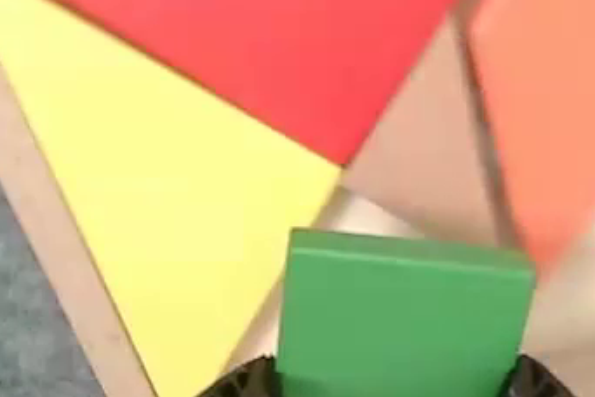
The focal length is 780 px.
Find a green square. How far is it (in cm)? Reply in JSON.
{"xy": [401, 335], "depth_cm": 12.0}
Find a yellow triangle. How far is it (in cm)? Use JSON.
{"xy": [187, 195], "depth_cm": 13.8}
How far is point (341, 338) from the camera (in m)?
0.120
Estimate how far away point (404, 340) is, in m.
0.121
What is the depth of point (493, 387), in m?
0.125
